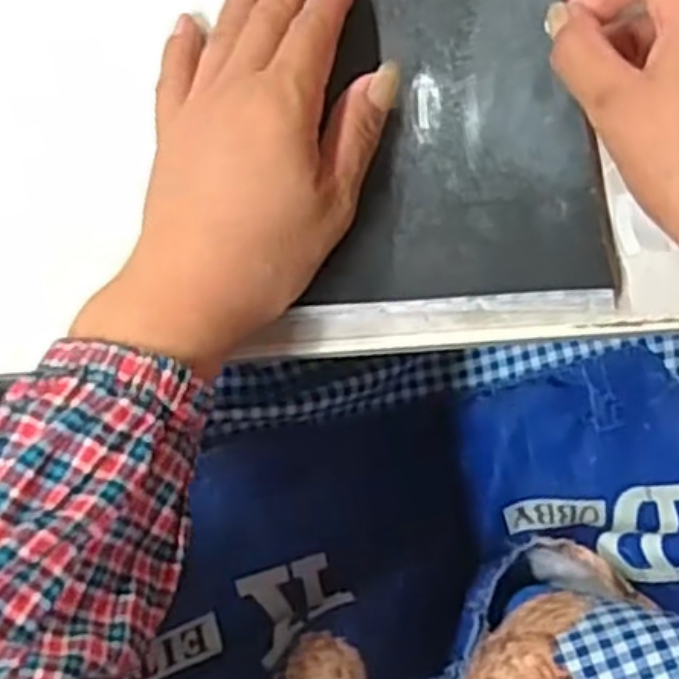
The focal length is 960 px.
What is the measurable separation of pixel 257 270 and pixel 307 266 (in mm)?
23

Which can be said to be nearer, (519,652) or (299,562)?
(519,652)

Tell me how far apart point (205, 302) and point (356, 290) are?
69 mm

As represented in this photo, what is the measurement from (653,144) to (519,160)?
0.231 ft

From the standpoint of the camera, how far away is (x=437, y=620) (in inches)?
17.54

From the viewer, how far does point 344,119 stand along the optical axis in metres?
0.369

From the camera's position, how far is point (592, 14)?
35.8cm

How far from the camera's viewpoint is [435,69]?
0.392 metres

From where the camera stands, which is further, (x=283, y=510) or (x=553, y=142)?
(x=283, y=510)

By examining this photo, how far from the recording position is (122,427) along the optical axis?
31.2cm

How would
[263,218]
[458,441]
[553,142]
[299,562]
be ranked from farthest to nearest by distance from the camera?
[458,441]
[299,562]
[553,142]
[263,218]

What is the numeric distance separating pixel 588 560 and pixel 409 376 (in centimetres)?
14.1

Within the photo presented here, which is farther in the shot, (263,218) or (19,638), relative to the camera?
(263,218)

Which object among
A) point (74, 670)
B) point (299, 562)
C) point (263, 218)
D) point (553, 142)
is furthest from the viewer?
point (299, 562)

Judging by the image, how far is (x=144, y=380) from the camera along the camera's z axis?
0.318 m

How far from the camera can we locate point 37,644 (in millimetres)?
286

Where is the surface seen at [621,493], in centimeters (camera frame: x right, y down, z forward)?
(13.8, 7.5, 45.6)

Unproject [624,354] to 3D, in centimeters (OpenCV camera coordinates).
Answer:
(13.9, 0.7, 45.5)

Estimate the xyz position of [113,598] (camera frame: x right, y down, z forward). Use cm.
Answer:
(-7.0, 8.1, 30.9)

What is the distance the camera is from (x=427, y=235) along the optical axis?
1.249 ft

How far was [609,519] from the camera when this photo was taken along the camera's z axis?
459 mm

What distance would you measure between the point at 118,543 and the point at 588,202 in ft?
0.718

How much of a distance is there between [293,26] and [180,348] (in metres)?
0.134
